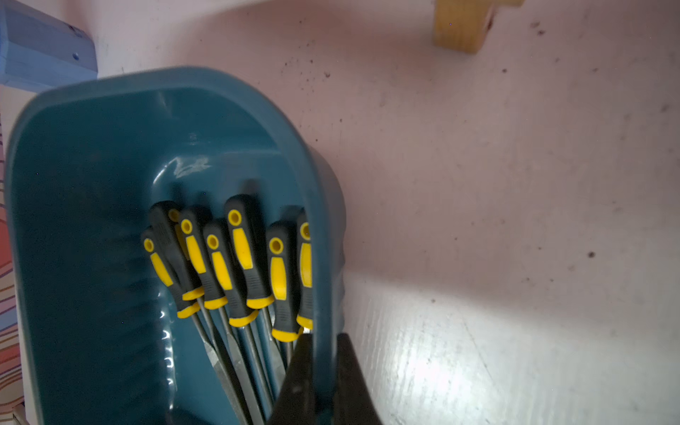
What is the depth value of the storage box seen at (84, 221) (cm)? roughly 14.9 cm
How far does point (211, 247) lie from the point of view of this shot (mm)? roughly 147 mm
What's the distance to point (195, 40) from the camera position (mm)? roughly 169 mm
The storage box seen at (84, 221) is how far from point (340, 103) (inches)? roughly 6.8 in
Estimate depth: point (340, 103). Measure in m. roughly 0.129 m
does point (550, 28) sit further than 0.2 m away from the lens no
